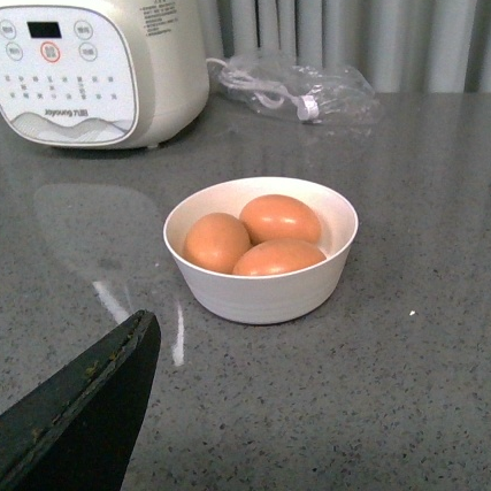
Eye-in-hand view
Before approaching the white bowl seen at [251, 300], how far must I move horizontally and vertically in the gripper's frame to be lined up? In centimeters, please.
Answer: Left by 3 cm, then down by 9 cm.
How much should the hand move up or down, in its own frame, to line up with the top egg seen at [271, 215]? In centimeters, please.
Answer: Down by 8 cm.
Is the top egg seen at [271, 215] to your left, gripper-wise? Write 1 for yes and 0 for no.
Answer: 1
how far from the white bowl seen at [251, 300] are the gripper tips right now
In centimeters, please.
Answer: Around 15 cm.
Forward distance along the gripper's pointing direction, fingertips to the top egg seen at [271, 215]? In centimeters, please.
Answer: Around 19 cm.
